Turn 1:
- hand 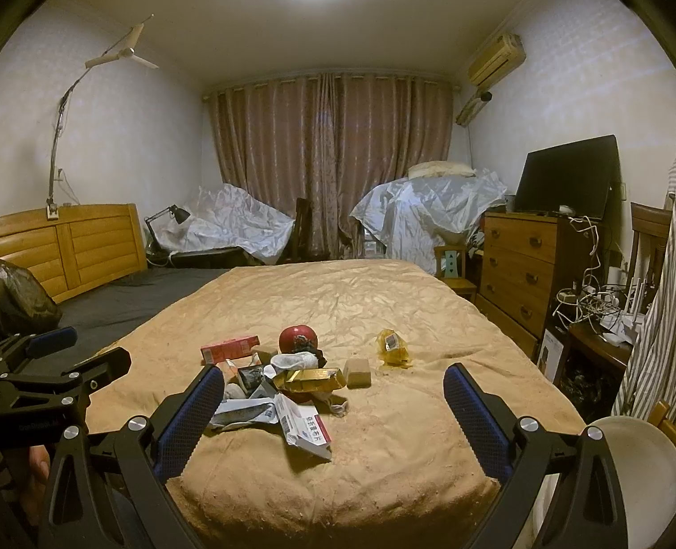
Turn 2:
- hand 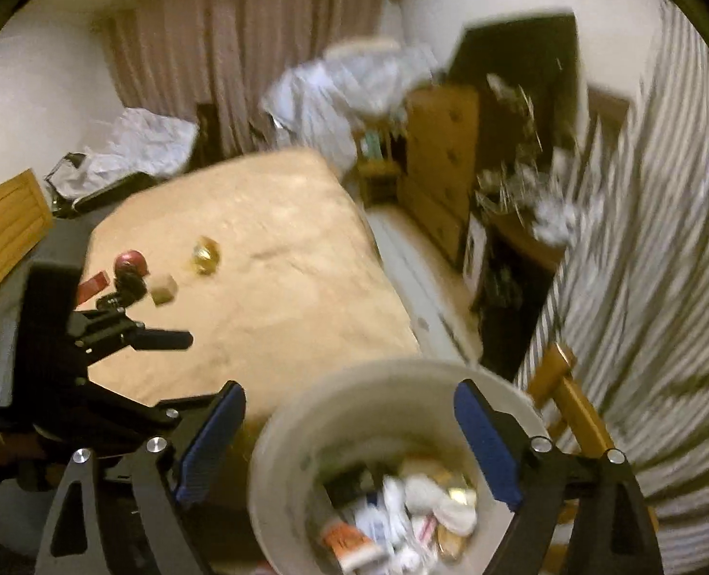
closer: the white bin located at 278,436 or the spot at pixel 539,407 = The white bin located at 278,436.
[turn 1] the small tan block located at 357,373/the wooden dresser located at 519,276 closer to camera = The small tan block.
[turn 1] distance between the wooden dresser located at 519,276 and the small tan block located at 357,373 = 1.38m.
